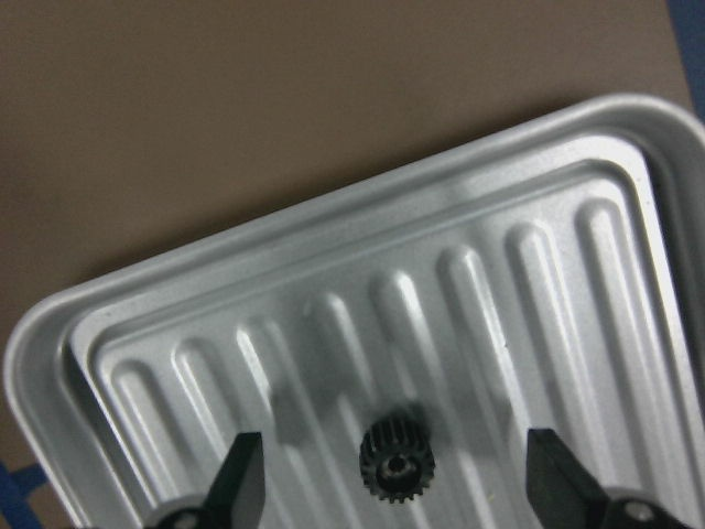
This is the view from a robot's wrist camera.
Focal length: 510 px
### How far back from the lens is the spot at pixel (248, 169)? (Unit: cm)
Approximately 14.4 centimeters.

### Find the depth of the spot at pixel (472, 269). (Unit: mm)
150 millimeters or so.

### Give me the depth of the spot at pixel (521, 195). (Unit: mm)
That's 146 millimeters.

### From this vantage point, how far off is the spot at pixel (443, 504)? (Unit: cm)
Around 16.7 centimeters.

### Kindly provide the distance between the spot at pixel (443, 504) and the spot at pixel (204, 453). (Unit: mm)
About 79 millimeters, straight-line.

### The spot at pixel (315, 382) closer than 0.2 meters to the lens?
Yep

